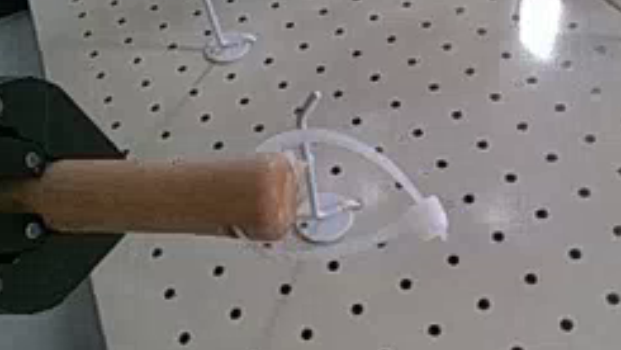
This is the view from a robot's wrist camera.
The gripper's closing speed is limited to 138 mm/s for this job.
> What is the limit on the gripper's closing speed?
The gripper's closing speed is limited to 138 mm/s.
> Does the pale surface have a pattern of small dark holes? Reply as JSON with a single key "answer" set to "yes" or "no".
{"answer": "yes"}
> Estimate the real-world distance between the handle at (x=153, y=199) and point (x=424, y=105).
274 millimeters
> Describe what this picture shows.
A wooden rod attached to a dark bracket points toward a white hook on a pale perforated board, with a loop of translucent white plastic, like a zip tie, around the hook, and part of another white peg at the top.
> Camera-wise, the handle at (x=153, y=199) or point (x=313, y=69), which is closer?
the handle at (x=153, y=199)
